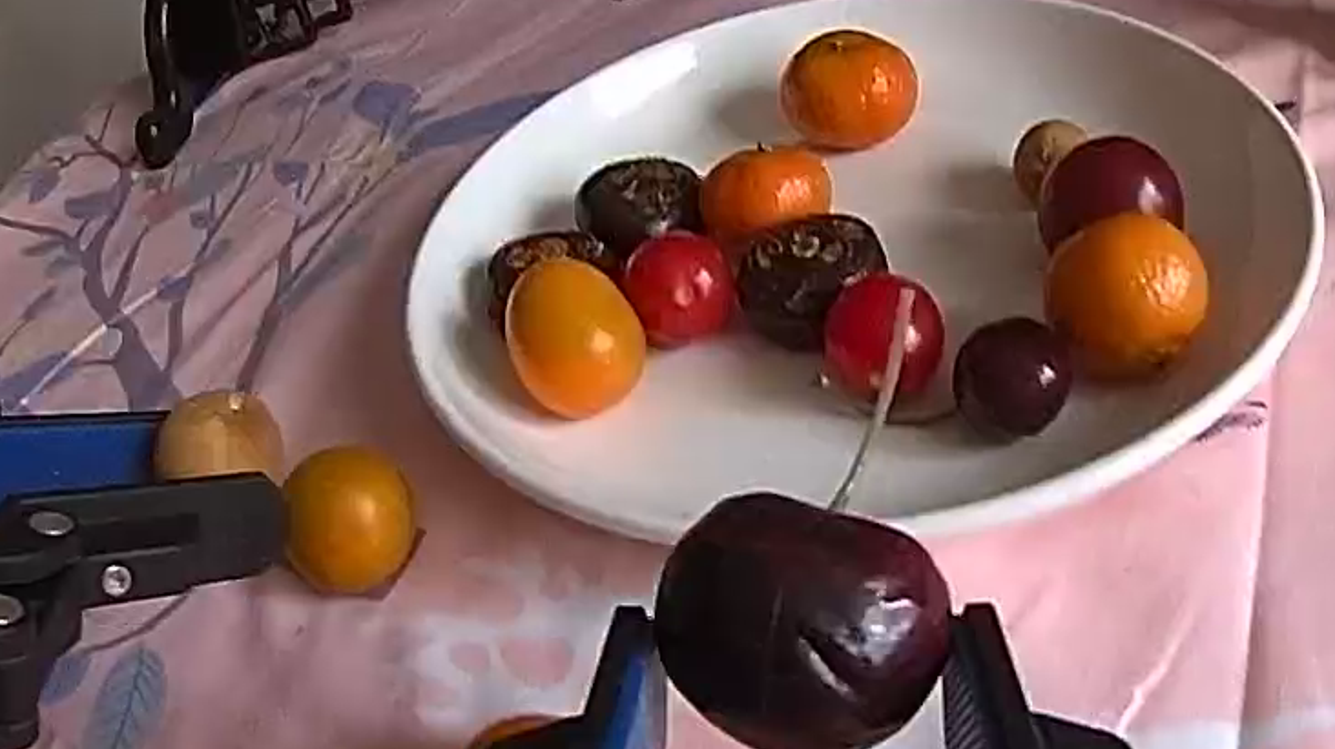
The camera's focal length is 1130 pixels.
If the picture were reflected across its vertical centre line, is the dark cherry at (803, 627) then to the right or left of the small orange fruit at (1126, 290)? right
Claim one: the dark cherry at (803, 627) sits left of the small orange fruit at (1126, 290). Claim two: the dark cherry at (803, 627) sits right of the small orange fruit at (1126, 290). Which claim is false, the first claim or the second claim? the second claim
